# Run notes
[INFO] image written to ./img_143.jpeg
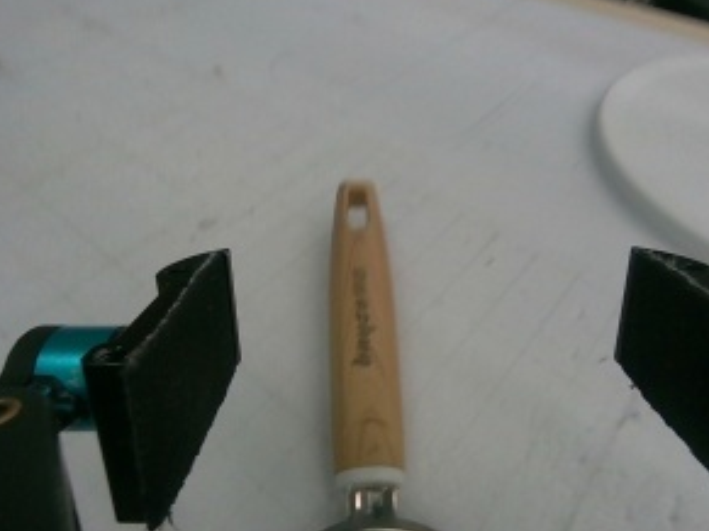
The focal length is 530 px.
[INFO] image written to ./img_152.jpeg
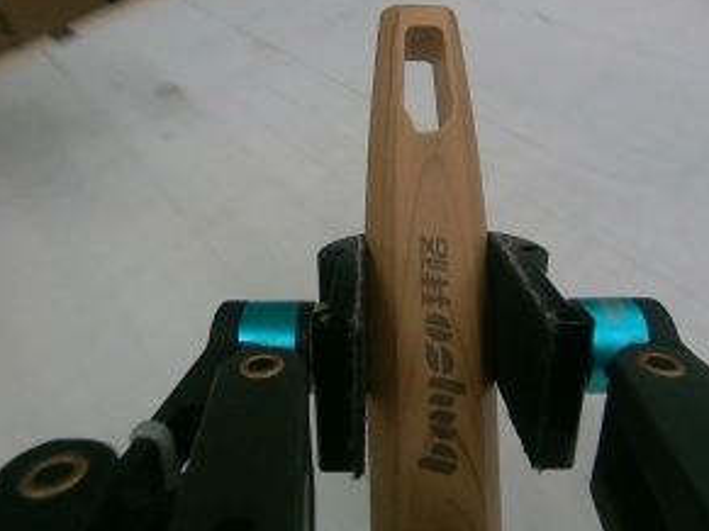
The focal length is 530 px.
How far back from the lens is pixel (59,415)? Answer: 21.3 cm
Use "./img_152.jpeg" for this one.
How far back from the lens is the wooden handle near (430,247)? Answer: 9.1 cm
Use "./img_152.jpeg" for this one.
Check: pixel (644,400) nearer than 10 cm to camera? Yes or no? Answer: Yes
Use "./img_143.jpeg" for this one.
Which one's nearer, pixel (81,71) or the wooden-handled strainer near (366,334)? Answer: The wooden-handled strainer near (366,334)
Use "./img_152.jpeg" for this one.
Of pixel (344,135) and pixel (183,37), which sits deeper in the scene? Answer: Pixel (183,37)
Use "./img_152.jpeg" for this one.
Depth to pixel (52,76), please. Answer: 44.8 cm
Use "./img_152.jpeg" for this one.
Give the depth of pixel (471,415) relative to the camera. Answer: 8.5 cm
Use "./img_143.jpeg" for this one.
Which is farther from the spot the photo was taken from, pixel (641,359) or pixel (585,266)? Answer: Pixel (585,266)
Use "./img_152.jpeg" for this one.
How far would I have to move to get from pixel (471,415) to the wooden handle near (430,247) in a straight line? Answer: 2.9 cm
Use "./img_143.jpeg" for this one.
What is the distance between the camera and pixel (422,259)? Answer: 22.6 cm
